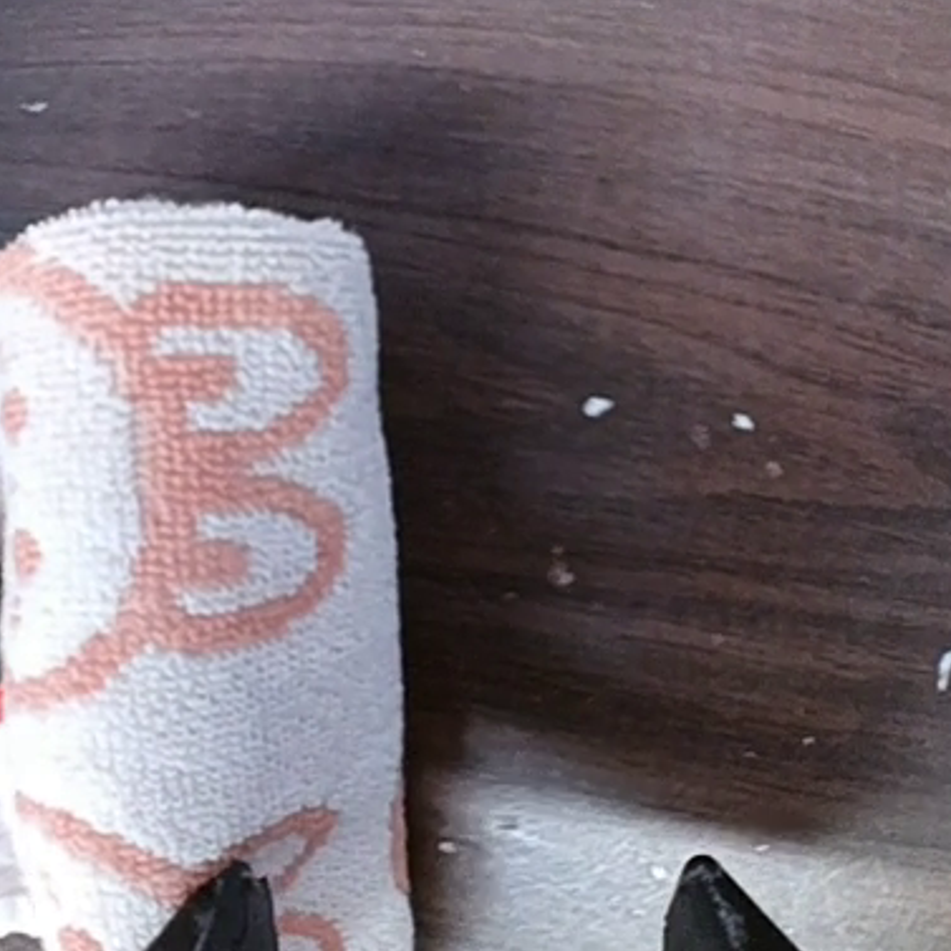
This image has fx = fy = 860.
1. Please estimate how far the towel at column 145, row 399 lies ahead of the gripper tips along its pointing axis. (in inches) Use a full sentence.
The approach depth from the fingertips to the towel at column 145, row 399 is about 0.5 inches.
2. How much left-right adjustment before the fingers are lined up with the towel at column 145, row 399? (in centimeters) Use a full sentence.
Centering the tool tip on the towel at column 145, row 399 calls for a sideways translation of 3.2 centimeters left.
